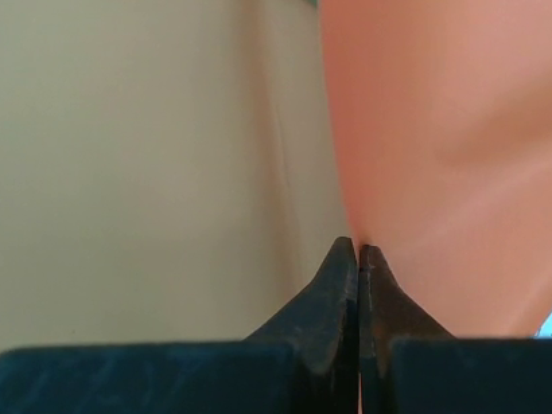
(1) left or right of the gripper, the orange paper located at 537,23?
Solution: Right
(2) Going 3.7 centimeters along the direction the fingers point: short of the orange paper located at 537,23 still? (Y/N)
Solution: Y
